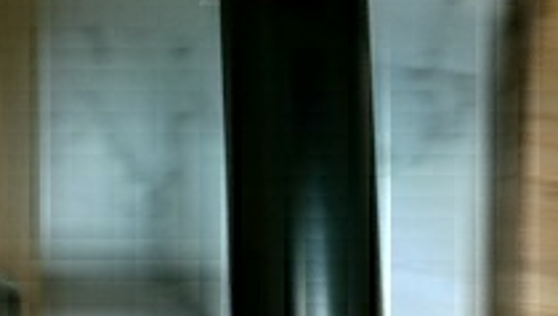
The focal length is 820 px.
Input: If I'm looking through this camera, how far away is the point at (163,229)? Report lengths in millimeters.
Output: 199 mm.
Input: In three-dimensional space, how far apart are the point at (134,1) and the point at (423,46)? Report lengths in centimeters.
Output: 7.3 cm.
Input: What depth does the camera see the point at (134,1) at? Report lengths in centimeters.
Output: 20.3 cm.
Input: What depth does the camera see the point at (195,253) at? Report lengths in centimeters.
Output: 19.9 cm.
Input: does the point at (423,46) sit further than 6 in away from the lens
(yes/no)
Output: Yes.
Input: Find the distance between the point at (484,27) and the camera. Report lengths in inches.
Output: 8.2 in.
